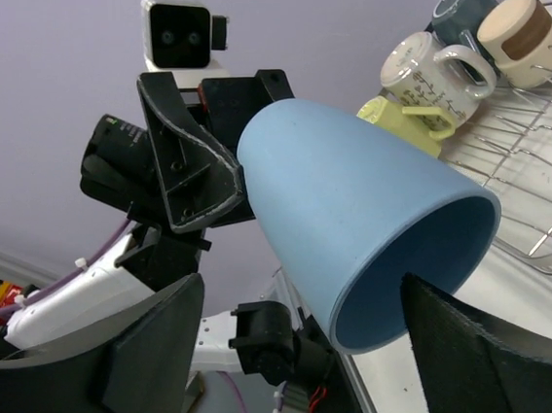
<question>Does the white mug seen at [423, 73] fail to be nearer the camera than the blue cup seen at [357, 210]?</question>
<answer>yes</answer>
<question>Should a hand pushing the white mug toward the gripper rest on its left side, camera's view?</question>
<answer>no</answer>
<question>Suppose the white mug gets nudged to the right in the picture; would it end up more centred?</question>
<answer>no</answer>
